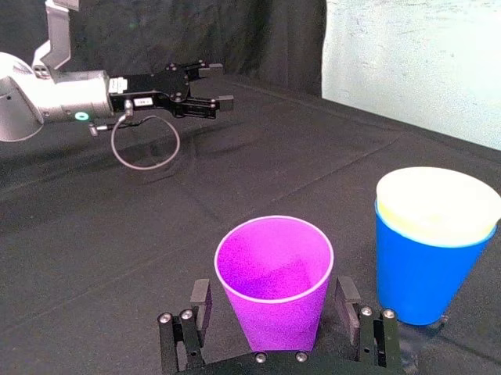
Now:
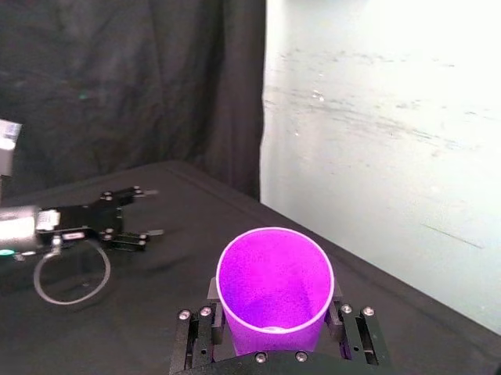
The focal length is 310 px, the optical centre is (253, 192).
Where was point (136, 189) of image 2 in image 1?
[201, 62]
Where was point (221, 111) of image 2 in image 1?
[277, 15]
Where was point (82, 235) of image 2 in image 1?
[152, 102]
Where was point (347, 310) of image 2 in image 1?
on the gripper
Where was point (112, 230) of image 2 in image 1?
[181, 94]
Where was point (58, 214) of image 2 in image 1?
[126, 81]
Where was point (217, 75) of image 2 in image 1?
out of view
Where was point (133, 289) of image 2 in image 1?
[203, 166]
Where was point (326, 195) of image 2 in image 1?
[394, 102]
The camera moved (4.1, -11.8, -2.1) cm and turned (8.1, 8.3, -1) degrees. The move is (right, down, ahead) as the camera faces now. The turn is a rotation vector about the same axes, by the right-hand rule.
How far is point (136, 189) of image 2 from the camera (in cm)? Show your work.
In image 1: (201, 62)
Lens distortion: small
With the camera's turn undone = (201, 62) rotated by (-8.1, -8.3, 1) degrees = (159, 106)
Parallax in y = 106 − 189 = -83 px
Pixels from centre = 106 − 192 = -86 px
Depth = (focal length × move down − pixels from centre × move ahead) / parallax = (310 × (-11.8) − (-86) × (-2.1)) / (-83) = (-3658 − 180.6) / (-83) = -3838.6 / (-83) = 46.2 cm
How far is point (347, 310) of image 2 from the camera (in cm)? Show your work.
In image 1: it moves with the camera, so can't triangulate
Depth ≈ 15.6 cm
